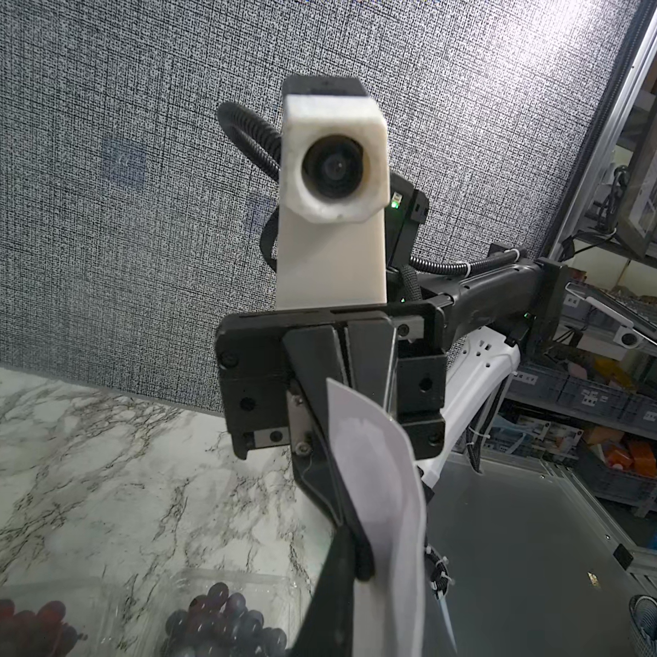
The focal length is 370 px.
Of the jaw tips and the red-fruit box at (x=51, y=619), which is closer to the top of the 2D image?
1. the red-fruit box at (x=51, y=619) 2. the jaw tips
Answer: 2
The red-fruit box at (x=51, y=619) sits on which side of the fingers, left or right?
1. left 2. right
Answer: 1
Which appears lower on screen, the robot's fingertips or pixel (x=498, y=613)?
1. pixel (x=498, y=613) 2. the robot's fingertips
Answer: 1
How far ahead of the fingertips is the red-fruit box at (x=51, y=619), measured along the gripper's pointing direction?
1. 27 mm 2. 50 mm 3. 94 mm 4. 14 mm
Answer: 3
